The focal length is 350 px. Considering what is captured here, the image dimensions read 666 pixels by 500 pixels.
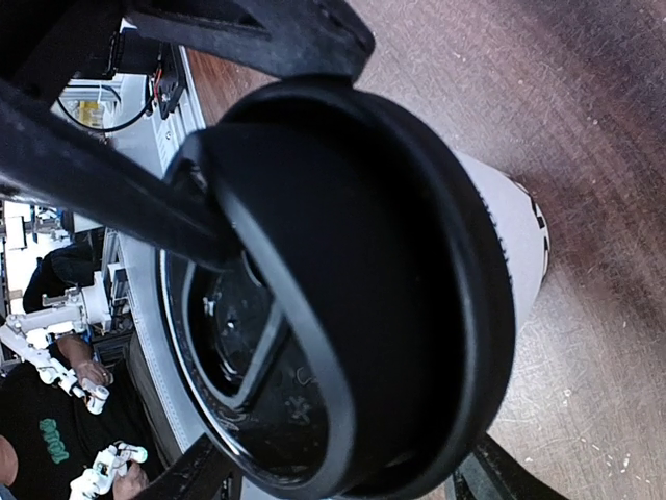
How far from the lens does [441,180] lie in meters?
0.041

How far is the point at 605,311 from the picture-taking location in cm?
11.0

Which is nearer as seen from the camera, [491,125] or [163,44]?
[491,125]

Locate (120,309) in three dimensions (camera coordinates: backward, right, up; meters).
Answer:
(-0.793, -0.570, -0.164)

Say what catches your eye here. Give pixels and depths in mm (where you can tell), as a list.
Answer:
- lid (395, 314): 38 mm
- cup wall (515, 245)

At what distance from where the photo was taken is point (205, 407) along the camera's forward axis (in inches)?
2.69

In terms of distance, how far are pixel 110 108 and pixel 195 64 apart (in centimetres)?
49.6

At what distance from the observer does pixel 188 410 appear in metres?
0.482

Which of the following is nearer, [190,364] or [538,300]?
[190,364]

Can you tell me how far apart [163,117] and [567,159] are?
0.420 metres

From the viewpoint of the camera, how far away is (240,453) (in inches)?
2.38

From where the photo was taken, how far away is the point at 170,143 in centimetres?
38.1

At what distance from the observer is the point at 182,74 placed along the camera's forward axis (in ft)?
1.126

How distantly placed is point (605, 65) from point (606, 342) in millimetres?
108

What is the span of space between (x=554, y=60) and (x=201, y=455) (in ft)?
0.577

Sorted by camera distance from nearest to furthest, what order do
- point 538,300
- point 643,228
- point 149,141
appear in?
1. point 643,228
2. point 538,300
3. point 149,141

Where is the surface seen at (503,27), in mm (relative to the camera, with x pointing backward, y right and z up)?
(-121, 71, 95)

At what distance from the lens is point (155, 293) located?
500mm
